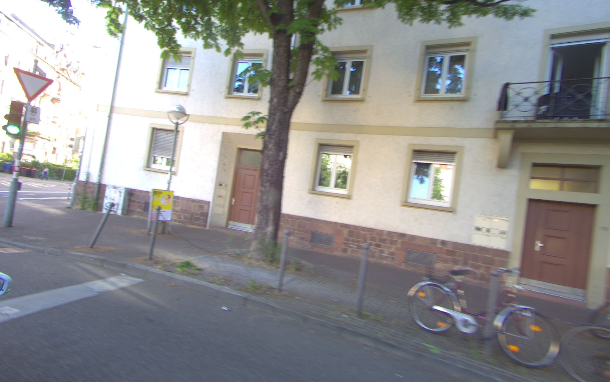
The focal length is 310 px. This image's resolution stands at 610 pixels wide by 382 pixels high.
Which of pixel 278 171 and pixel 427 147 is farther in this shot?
pixel 427 147

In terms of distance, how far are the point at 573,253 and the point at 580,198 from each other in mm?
1277

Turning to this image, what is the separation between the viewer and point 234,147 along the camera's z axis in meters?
12.1

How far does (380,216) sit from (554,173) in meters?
4.45

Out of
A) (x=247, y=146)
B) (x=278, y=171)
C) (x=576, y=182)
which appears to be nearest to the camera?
(x=278, y=171)

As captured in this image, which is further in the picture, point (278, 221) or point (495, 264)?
point (495, 264)

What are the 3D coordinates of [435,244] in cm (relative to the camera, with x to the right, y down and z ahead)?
(361, 120, 876)

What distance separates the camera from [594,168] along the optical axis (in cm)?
748

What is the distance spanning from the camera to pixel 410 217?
9.17m

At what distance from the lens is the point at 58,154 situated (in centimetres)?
5553

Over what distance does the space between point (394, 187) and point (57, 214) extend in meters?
11.3

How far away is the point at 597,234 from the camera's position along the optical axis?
7.18 meters

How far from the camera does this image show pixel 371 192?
9.71 m

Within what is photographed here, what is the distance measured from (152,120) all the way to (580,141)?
534 inches

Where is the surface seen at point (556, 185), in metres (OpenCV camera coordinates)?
(6.25, -0.34, 7.85)

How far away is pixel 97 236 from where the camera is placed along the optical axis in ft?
26.3

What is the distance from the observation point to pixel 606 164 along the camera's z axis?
7.21m

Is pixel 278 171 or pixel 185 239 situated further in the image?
pixel 185 239

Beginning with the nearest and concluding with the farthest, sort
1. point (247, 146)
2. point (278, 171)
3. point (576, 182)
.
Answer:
point (278, 171) → point (576, 182) → point (247, 146)

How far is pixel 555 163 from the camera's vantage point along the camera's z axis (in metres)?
7.70

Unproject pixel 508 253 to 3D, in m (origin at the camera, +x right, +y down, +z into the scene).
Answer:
(5.11, 1.31, 7.95)

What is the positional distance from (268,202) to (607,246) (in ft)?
25.2

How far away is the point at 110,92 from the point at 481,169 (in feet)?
45.1
